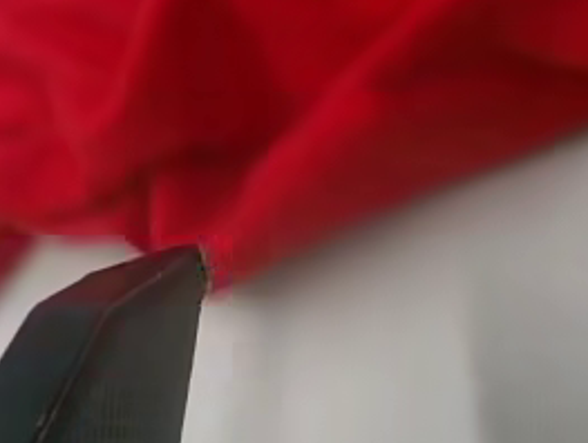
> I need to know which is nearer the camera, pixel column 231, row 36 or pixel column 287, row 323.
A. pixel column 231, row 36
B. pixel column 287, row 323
A
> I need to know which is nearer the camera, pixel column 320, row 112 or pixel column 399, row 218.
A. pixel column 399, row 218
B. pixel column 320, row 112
B
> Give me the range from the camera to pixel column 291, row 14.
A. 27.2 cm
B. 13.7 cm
B
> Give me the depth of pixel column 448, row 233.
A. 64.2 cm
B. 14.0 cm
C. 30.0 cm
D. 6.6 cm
B
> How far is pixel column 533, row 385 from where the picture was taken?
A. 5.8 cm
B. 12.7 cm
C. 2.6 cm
B
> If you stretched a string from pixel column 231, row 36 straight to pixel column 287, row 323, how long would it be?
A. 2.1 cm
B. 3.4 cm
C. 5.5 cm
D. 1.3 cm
C
